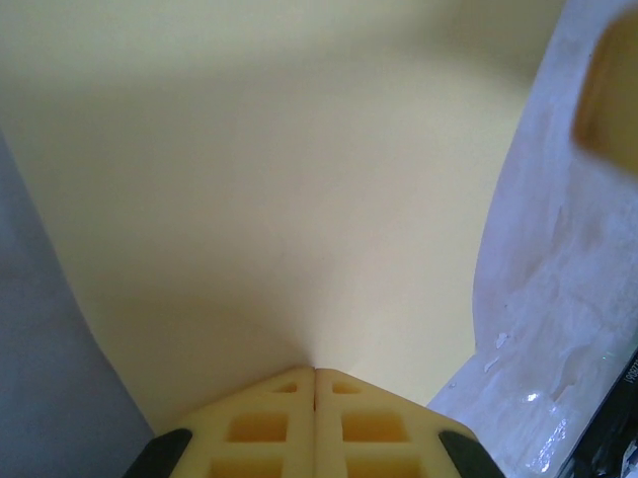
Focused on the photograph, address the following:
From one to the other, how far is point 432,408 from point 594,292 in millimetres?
142

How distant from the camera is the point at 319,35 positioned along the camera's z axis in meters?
0.08

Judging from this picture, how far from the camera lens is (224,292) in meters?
0.08

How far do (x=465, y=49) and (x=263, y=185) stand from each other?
70 mm

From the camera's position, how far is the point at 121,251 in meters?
0.06

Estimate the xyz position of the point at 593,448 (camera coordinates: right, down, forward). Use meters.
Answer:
(0.186, 0.142, 0.269)

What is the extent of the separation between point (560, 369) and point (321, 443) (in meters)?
0.20

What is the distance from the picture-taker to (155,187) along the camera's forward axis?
6.4 centimetres

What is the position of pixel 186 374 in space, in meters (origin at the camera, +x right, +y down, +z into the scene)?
(-0.025, 0.025, 0.074)

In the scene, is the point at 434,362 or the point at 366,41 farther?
the point at 434,362

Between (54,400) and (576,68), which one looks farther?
(576,68)

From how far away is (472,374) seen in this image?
146mm

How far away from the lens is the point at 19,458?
0.194ft

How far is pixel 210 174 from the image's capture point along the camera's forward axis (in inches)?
2.73

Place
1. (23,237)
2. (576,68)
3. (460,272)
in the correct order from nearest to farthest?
(23,237)
(460,272)
(576,68)

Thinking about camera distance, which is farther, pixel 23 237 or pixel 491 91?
pixel 491 91

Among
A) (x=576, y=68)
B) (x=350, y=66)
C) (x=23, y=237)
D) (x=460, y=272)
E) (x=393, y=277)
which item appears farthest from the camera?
(x=576, y=68)

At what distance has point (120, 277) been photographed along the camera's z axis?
0.06 metres

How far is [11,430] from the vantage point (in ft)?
0.19

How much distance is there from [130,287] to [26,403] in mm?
22

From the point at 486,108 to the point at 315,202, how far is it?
67mm

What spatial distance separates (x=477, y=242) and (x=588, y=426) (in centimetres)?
22.9

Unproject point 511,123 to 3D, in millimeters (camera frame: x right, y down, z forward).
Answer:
(62, -37, 128)
